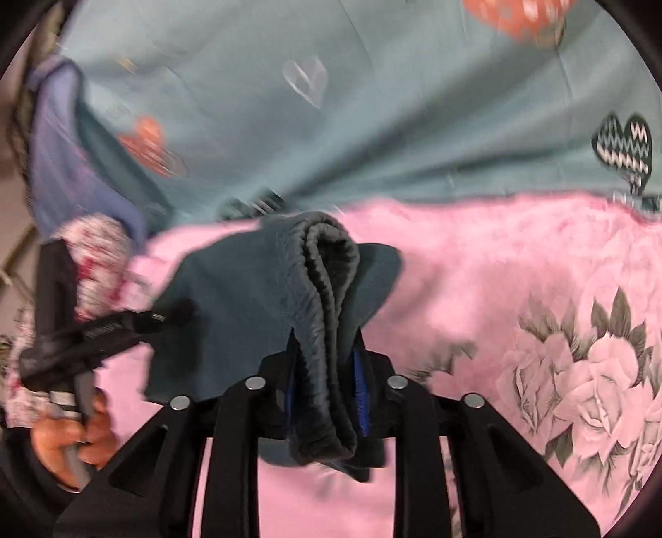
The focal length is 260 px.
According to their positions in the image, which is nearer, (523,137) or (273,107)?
(523,137)

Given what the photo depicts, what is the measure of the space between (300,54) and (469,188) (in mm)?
224

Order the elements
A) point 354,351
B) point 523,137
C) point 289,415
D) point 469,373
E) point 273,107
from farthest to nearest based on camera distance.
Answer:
point 273,107, point 523,137, point 469,373, point 354,351, point 289,415

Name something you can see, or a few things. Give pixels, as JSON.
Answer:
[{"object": "lavender cloth", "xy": [62, 145]}, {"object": "elastic waistband", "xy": [327, 265]}]

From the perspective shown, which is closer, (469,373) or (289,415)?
(289,415)

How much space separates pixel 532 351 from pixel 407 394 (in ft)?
0.47

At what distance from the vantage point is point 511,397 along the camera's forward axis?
0.407 feet

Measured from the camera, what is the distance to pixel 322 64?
0.20 meters

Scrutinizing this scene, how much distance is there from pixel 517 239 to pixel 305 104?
25.4cm

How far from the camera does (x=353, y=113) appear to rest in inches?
8.81

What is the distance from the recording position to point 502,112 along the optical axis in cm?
17.2

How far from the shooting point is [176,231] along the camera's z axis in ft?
1.47

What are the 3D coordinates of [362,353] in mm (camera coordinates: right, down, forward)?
(13, 32, 95)

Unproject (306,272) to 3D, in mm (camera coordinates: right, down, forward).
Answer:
(-9, 1, 105)

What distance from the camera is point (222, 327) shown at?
17.5 centimetres

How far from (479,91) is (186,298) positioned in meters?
0.34

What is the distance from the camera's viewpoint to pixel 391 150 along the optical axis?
0.793 feet

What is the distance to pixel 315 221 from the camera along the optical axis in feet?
0.39
